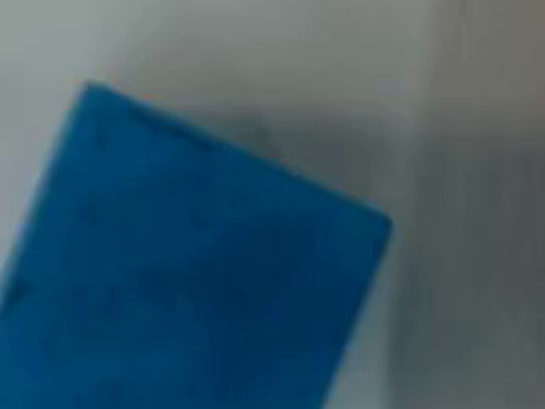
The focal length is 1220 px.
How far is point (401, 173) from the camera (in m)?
0.230
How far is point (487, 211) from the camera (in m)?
0.233
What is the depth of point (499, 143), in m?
0.233
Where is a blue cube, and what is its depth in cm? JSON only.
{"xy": [179, 299], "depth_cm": 17.3}
